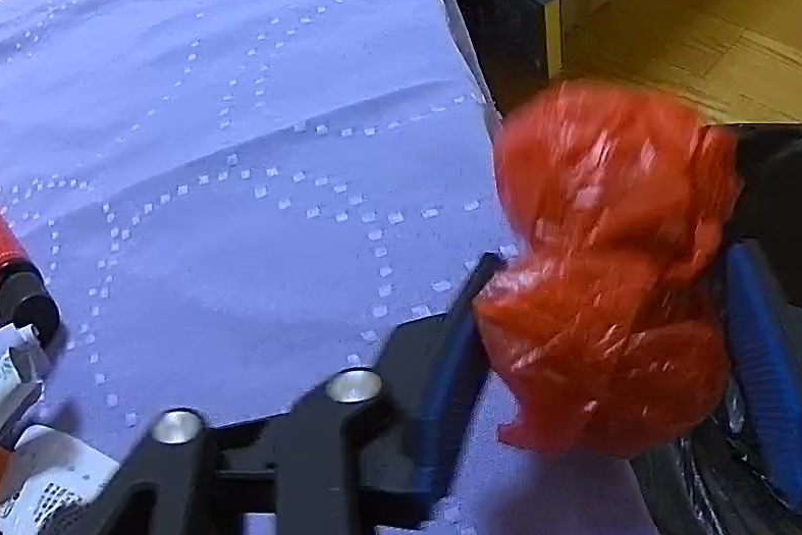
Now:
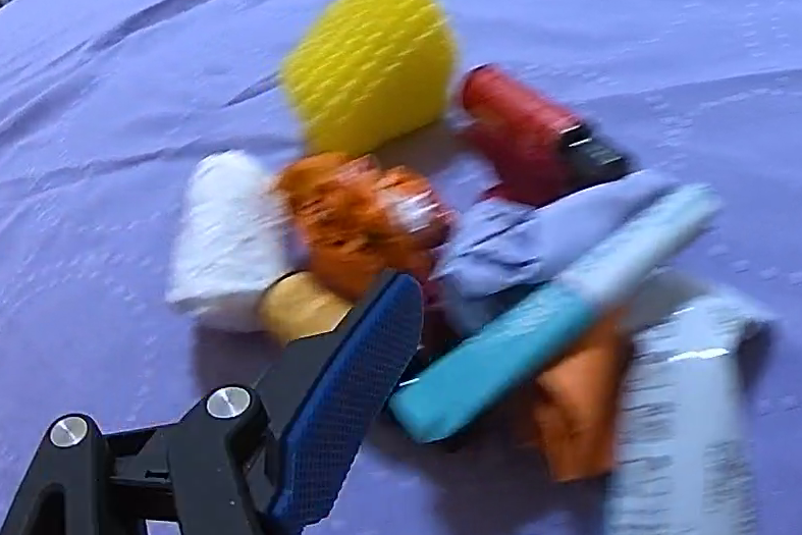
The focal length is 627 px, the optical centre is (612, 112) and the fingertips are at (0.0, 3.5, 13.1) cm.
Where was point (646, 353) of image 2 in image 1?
out of view
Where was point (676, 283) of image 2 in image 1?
[44, 450]
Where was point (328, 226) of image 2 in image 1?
out of view
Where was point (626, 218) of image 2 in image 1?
out of view
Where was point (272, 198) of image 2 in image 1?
out of view
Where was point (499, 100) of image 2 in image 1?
out of view
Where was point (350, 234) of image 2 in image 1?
out of view
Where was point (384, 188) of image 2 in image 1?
out of view
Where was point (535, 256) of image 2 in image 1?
out of view
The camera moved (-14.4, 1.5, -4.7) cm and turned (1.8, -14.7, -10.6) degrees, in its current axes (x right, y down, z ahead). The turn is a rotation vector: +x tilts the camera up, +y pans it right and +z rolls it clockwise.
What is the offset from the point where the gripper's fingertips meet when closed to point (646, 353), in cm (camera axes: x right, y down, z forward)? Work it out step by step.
In image 1: out of view, so can't triangulate
Depth ≈ 14.1 cm
Right of the camera ≈ 0.8 cm
Down from the camera ≈ 5.7 cm
Offset = (right, down, depth) - fingertips = (0.8, 5.7, 14.1) - (0.0, 3.5, 13.1) = (0.8, 2.2, 1.0) cm
If I closed now, would that point be between the fingertips? no
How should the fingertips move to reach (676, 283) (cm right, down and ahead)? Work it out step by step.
In image 1: (44, 450)
Lens distortion: too large to triangulate
Depth ≈ 16.6 cm
Right of the camera ≈ 1.7 cm
Down from the camera ≈ 4.7 cm
Offset = (right, down, depth) - fingertips = (1.7, 4.7, 16.6) - (0.0, 3.5, 13.1) = (1.7, 1.2, 3.5) cm
If I closed now, would that point be between the fingertips? no
